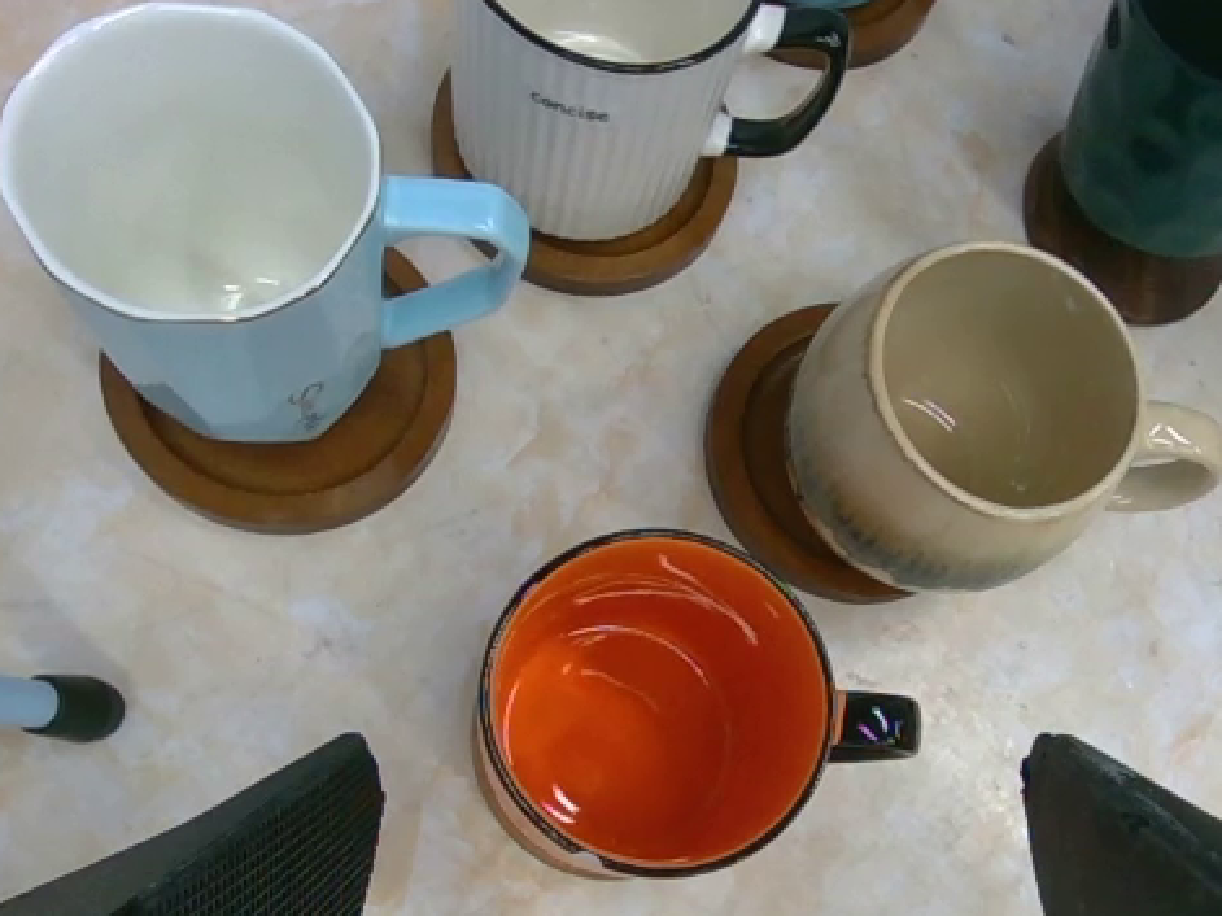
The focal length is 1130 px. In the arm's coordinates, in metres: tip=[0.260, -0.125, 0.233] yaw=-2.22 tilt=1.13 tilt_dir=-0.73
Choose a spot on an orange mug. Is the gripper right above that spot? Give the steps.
Orange mug: at (670, 717)
Going straight down, the gripper lands at: (587, 852)
Offset right in the picture ≈ 0.024 m
Offset up in the picture ≈ 0.041 m
Picture right, in the arm's axes = (cos(yaw), sin(yaw)) = (cos(-2.22), sin(-2.22)) = (-0.605, -0.797)
Picture up, in the arm's axes = (-sin(yaw), cos(yaw)) = (0.797, -0.605)
Move = offset right · picture right + offset up · picture up = 0.024 · (-0.605, -0.797) + 0.041 · (0.797, -0.605) = (0.018, -0.044) m
Target = tip + move = (0.260, -0.125) + (0.018, -0.044) = (0.278, -0.169) m
Length of the move = √(0.018² + (-0.044)²) = 0.048 m
Lined up (within 0.02 m)? 0.048 ≥ 0.02, so no
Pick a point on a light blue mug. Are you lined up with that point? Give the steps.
Light blue mug: at (203, 203)
Going straight down, the gripper lands at: (587, 852)
Offset right in the picture ≈ -0.120 m
Offset up in the picture ≈ 0.176 m
Picture right, in the arm's axes = (cos(yaw), sin(yaw)) = (cos(-2.22), sin(-2.22)) = (-0.605, -0.797)
Picture up, in the arm's axes = (-sin(yaw), cos(yaw)) = (0.797, -0.605)
Move = offset right · picture right + offset up · picture up = -0.120 · (-0.605, -0.797) + 0.176 · (0.797, -0.605) = (0.213, -0.011) m
Target = tip + move = (0.260, -0.125) + (0.213, -0.011) = (0.473, -0.136) m
Length of the move = √(0.213² + (-0.011)²) = 0.213 m
Lined up (within 0.02 m)? 0.213 ≥ 0.02, so no
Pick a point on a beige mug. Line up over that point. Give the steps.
Beige mug: at (976, 424)
Going straight down, the gripper lands at: (587, 852)
Offset right in the picture ≈ 0.123 m
Offset up in the picture ≈ 0.140 m
Picture right, in the arm's axes = (cos(yaw), sin(yaw)) = (cos(-2.22), sin(-2.22)) = (-0.605, -0.797)
Picture up, in the arm's axes = (-sin(yaw), cos(yaw)) = (0.797, -0.605)
Move = offset right · picture right + offset up · picture up = 0.123 · (-0.605, -0.797) + 0.140 · (0.797, -0.605) = (0.037, -0.183) m
Target = tip + move = (0.260, -0.125) + (0.037, -0.183) = (0.297, -0.308) m
Length of the move = √(0.037² + (-0.183)²) = 0.187 m
Lined up already (within 0.02 m)? 0.187 ≥ 0.02, so no
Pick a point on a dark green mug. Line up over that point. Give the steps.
Dark green mug: at (1174, 81)
Going straight down, the gripper lands at: (587, 852)
Offset right in the picture ≈ 0.167 m
Offset up in the picture ≈ 0.230 m
Picture right, in the arm's axes = (cos(yaw), sin(yaw)) = (cos(-2.22), sin(-2.22)) = (-0.605, -0.797)
Picture up, in the arm's axes = (-sin(yaw), cos(yaw)) = (0.797, -0.605)
Move = offset right · picture right + offset up · picture up = 0.167 · (-0.605, -0.797) + 0.230 · (0.797, -0.605) = (0.082, -0.272) m
Target = tip + move = (0.260, -0.125) + (0.082, -0.272) = (0.342, -0.397) m
Length of the move = √(0.082² + (-0.272)²) = 0.284 m
Lined up already (within 0.02 m)? 0.284 ≥ 0.02, so no
